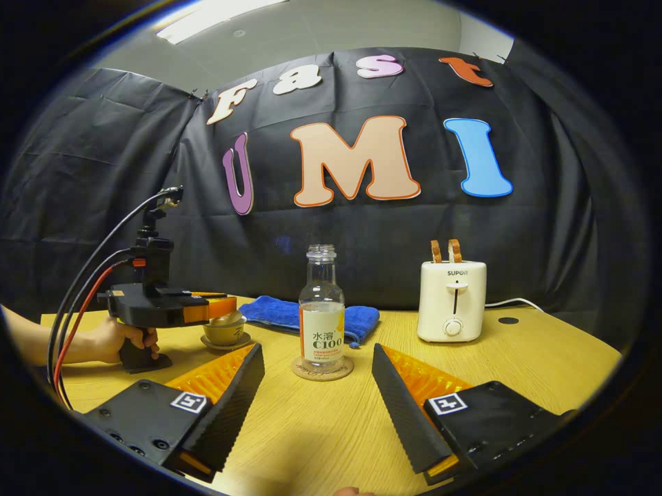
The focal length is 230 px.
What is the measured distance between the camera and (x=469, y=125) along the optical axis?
0.483m

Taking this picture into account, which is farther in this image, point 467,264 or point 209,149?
point 209,149

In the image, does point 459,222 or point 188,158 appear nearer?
point 459,222

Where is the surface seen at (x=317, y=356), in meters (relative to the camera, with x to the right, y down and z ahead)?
(-0.018, 0.175, 0.278)

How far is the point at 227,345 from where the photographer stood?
333mm

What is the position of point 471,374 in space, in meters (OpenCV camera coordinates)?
(0.208, 0.206, 0.222)

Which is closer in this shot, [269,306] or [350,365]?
[350,365]

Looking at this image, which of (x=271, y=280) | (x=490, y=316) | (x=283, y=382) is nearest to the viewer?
(x=283, y=382)

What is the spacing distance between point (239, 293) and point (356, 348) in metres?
0.574

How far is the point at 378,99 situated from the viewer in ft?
1.863

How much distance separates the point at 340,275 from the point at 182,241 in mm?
753

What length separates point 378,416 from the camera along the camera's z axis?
16.8 centimetres

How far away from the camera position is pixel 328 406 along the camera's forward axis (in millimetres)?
196

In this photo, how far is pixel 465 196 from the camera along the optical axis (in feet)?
1.668

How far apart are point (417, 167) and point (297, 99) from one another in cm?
54.2

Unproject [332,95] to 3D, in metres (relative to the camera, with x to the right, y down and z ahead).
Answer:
(0.009, -0.625, 0.614)

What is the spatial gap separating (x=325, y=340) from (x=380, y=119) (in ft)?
2.238

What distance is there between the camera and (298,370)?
0.945 ft

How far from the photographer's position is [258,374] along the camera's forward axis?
12.1 centimetres

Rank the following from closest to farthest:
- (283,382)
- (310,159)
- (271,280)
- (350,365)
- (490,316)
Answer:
(283,382)
(350,365)
(490,316)
(310,159)
(271,280)

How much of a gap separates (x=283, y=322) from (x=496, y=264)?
0.587m

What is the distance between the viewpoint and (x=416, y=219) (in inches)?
22.12

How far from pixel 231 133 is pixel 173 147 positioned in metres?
0.373
